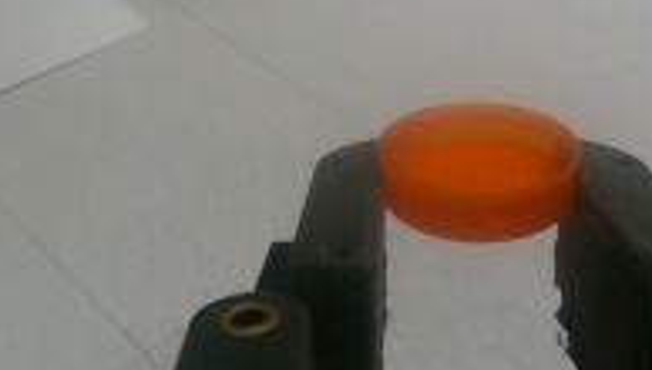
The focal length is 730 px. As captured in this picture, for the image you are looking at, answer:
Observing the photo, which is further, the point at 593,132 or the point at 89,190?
the point at 593,132

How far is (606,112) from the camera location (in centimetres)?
23.4

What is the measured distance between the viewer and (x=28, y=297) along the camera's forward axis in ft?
0.591

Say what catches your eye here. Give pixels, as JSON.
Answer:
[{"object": "flat orange cap", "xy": [478, 163]}]

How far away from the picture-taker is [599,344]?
0.081 metres

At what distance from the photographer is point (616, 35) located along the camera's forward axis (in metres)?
0.266

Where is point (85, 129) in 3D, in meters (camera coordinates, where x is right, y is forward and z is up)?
(-0.069, 0.222, 0.016)

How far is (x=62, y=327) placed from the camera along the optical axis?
6.86 inches

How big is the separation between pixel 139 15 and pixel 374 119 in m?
0.097

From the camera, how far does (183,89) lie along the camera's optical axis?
23.6 centimetres

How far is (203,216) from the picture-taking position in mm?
198

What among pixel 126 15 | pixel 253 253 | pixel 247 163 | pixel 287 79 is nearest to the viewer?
pixel 253 253

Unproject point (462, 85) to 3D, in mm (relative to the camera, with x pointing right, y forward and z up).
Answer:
(46, 242, 33)

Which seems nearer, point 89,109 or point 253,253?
point 253,253

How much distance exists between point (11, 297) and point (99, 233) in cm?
2.5

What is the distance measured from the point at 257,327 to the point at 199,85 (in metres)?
0.178

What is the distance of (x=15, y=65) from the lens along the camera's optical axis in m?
0.242

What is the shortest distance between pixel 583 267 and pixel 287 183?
0.418 feet
